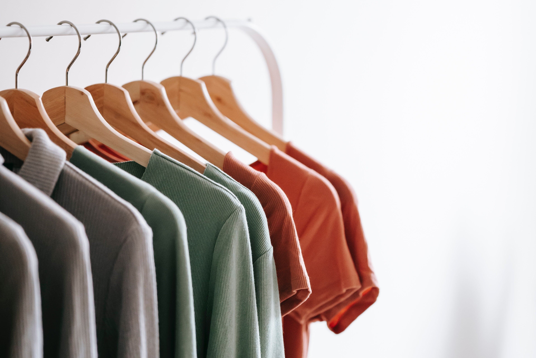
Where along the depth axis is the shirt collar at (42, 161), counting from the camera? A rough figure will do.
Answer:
~77 cm
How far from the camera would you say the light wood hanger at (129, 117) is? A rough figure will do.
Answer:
~95 cm
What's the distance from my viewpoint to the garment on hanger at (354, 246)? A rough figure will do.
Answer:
~106 cm
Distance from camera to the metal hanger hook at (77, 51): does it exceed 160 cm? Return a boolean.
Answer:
False
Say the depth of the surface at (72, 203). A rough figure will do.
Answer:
~78 cm
